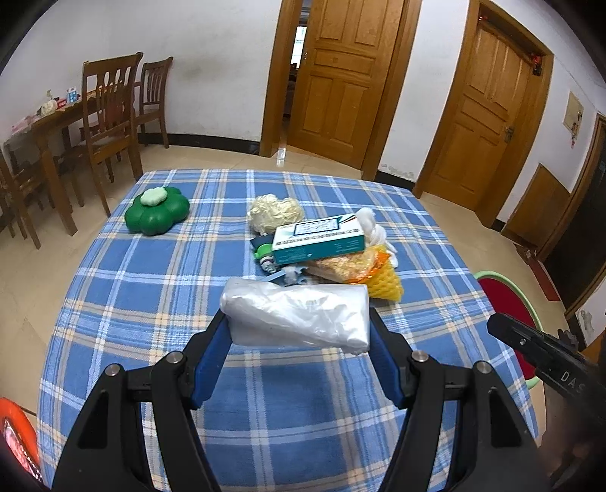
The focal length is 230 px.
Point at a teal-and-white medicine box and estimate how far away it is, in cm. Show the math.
Position in the image: (320, 238)
Opposite edges: (272, 246), (362, 231)
Size in the image = sqrt((362 - 272)^2 + (246 - 231)^2) = 91 px
True size: about 8.8 cm
Distance from the camera = focal length * true size / size in the image = 230 * 8.8 / 91 = 22.2 cm
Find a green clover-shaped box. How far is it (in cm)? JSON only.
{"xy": [152, 221], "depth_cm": 24.7}
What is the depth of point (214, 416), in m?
0.135
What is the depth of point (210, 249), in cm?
25.8
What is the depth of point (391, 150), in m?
1.603
